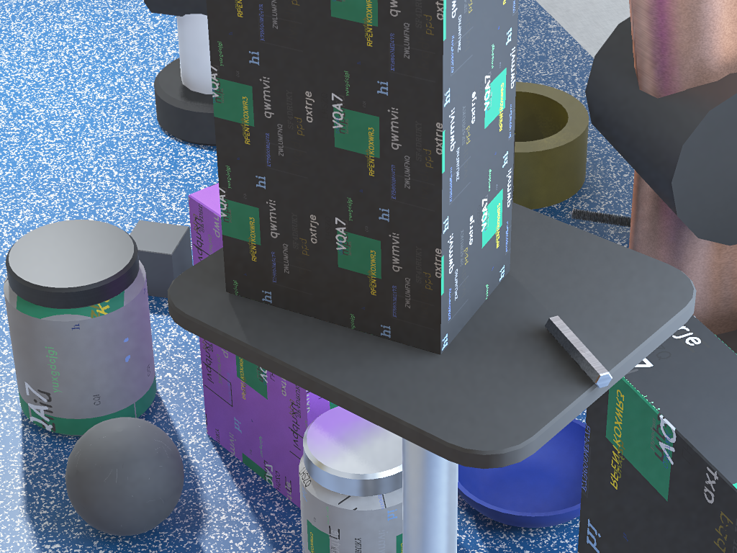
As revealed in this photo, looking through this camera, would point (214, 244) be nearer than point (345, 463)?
No

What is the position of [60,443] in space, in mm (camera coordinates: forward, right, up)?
(1155, -187, -102)

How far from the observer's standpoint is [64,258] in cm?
112.4

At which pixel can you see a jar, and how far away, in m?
(350, 486), 0.961 m

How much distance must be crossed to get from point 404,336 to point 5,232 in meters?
0.710

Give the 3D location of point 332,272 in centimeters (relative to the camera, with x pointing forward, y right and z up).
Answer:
(70.3, -1.3, 0.1)

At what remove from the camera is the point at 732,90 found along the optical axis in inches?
41.88

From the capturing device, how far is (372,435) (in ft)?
3.228

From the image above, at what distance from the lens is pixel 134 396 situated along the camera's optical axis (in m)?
1.155

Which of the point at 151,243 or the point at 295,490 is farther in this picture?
the point at 151,243

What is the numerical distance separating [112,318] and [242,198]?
0.426 metres

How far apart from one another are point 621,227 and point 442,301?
68.0 cm

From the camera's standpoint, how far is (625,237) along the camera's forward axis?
4.388ft

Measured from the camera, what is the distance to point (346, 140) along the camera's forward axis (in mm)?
668

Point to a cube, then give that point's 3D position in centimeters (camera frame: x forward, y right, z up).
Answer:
[163, 253], at (126.3, -13.6, 1.5)

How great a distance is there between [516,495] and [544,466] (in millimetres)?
32

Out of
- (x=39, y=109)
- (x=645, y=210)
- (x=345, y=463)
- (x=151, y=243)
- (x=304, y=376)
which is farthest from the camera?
(x=39, y=109)

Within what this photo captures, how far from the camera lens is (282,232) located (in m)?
0.704

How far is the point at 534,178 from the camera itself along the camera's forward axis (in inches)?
53.37
